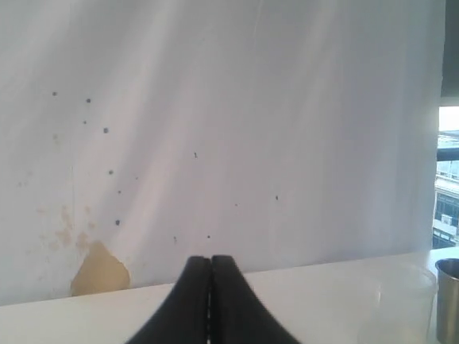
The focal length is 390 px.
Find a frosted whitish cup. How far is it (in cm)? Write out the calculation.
Position in the image: (398, 320)
Endpoints: (372, 315), (429, 326)
Size in pixels = √((429 - 372)² + (326 - 315)²) = 58 px
Actual size ≈ 7.7 cm
Distance = focal length · actual size / size in pixels = 390 · 7.7 / 58 = 51.8 cm
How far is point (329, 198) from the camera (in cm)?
89.7
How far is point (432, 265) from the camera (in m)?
0.891
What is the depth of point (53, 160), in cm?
74.3
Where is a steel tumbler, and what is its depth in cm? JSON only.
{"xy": [449, 303], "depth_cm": 58.8}
